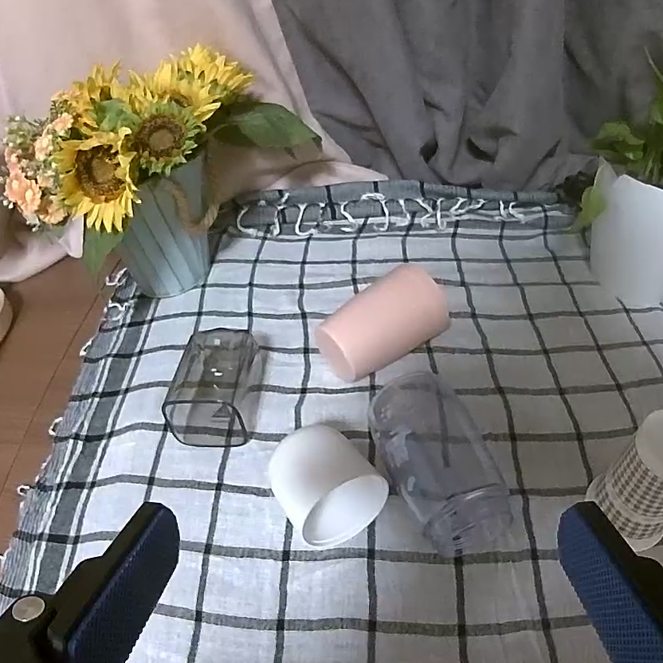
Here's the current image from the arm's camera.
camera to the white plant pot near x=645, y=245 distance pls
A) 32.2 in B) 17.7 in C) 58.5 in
B) 17.7 in

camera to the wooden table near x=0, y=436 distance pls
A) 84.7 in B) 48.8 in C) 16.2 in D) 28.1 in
C) 16.2 in

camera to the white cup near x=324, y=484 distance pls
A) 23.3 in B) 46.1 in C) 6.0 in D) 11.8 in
D) 11.8 in

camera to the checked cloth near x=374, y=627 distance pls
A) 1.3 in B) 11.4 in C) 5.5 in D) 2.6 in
B) 11.4 in

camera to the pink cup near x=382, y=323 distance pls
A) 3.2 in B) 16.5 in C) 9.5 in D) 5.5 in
B) 16.5 in

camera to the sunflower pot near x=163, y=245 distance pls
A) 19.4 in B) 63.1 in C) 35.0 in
A) 19.4 in

